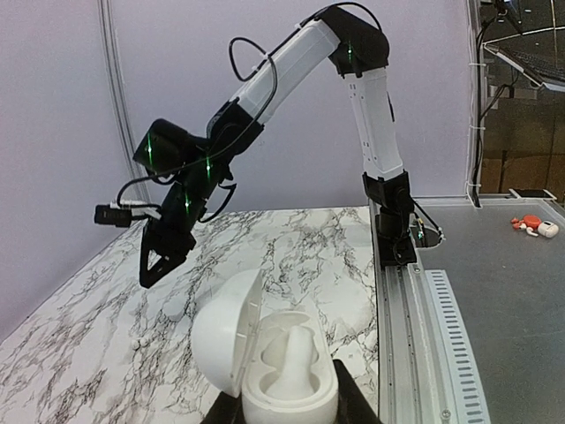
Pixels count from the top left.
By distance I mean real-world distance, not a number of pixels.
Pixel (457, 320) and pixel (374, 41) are 0.426 m apart.
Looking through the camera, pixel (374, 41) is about 0.378 m away.
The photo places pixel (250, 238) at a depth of 0.675 m.
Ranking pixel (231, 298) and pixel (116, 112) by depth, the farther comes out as pixel (116, 112).
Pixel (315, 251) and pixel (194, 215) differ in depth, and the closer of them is pixel (194, 215).
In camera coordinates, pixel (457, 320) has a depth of 0.364 m.
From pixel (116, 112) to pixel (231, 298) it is 0.976 m.
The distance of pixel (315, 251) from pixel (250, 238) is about 0.166 m.
